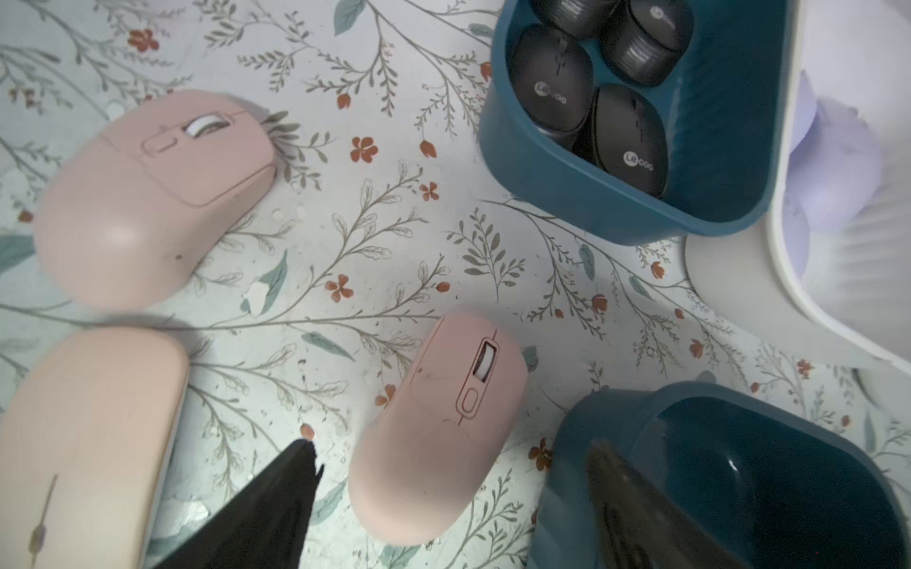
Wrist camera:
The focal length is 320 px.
> how much do we shift the wrist sideways to center the fingers on the pink mouse near column 428, row 449
Give it in inches.
0.4 inches left
> Are my finger tips less than 4 inches off from the black mouse near column 621, row 141?
A) Yes
B) No
B
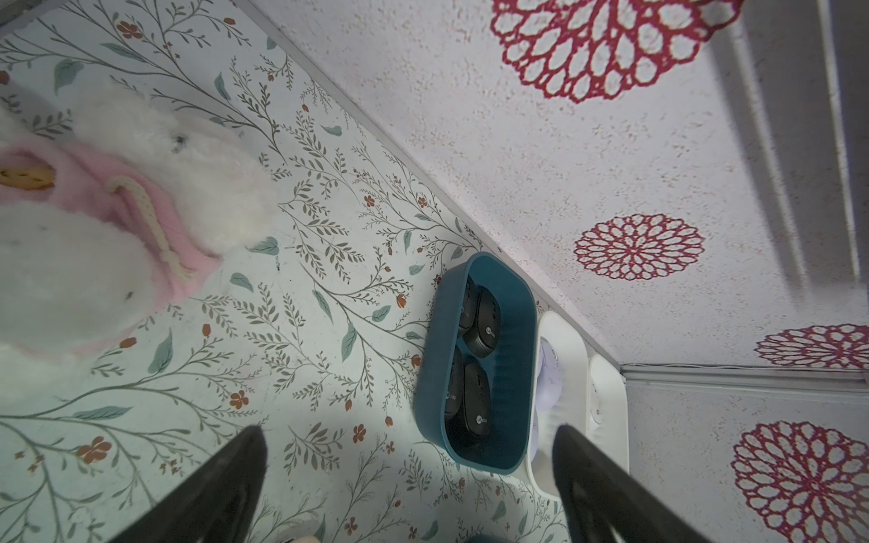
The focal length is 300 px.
> how much do we shift the wrist sideways to center the fingers on the small teal bin near column 508, row 366
A) 5.6 inches right
B) 5.6 inches left
A
> Are my finger tips less than 10 inches off from the fluffy white plush toy near column 128, row 208?
A) No
B) Yes
B
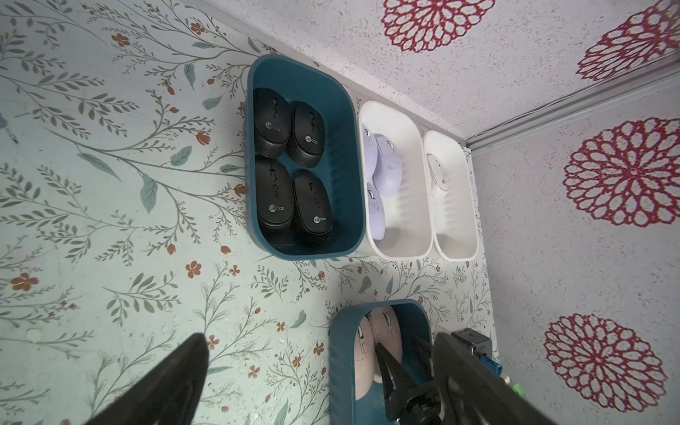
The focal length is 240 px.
> how much do we shift the wrist sideways to center the fingers on the black mouse near column 272, row 111
A) 2.8 inches right
B) 2.8 inches left
B
> Are my finger tips less than 10 inches off from the small teal bin near column 301, row 83?
A) No
B) Yes
A
